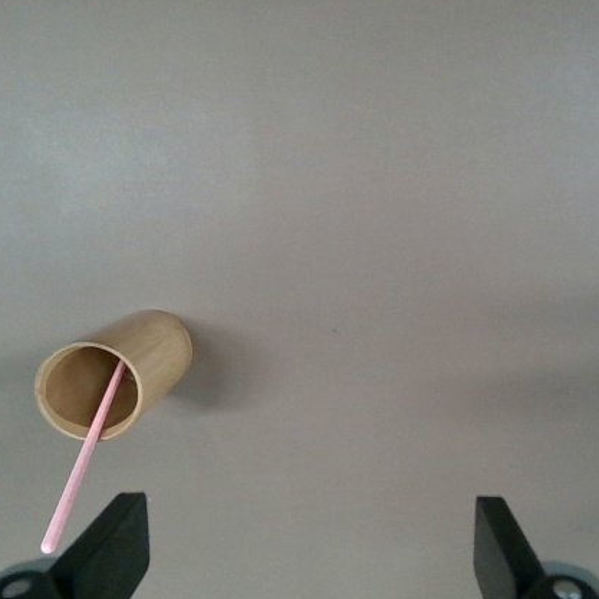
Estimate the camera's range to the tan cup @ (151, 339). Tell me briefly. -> Close to 47.2 cm.
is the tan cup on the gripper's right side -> No.
